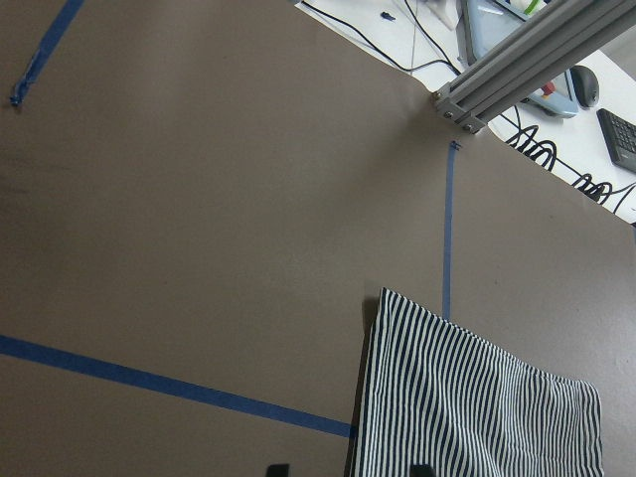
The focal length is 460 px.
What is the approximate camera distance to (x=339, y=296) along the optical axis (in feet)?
1.300

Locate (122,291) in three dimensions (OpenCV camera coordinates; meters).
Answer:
(-0.130, 0.034, 0.308)

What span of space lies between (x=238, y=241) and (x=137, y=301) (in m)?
0.089

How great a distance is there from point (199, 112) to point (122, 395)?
8.93 inches

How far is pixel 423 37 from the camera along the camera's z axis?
801 mm

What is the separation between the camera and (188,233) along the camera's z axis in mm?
345

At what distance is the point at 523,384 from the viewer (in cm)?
47.9

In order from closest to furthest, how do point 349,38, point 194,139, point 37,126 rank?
point 37,126, point 194,139, point 349,38

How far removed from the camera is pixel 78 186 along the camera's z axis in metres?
0.315

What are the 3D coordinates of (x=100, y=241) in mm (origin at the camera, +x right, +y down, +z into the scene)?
(-147, 0, 311)

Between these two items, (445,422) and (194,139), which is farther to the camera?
(445,422)

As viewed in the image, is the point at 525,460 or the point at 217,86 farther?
the point at 525,460

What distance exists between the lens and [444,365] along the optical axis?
0.425m

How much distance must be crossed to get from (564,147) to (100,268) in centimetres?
92.0

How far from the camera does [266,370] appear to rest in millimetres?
340

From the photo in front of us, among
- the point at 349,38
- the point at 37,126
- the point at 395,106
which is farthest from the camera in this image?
the point at 349,38

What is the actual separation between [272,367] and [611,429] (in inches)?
17.03

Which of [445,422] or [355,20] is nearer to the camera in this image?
[445,422]

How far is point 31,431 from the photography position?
0.257 meters

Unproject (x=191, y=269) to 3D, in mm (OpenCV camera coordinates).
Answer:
(-93, 21, 337)

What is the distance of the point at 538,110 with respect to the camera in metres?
0.926

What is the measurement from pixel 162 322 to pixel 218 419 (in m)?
0.076

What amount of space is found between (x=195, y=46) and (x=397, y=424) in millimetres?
369
